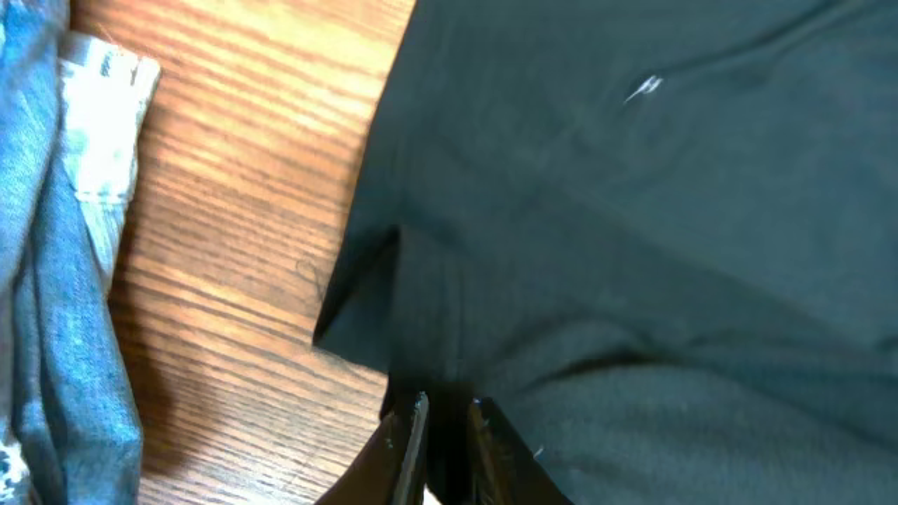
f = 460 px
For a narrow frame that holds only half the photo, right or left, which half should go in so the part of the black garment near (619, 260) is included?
right
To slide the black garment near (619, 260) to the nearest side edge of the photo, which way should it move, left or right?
right
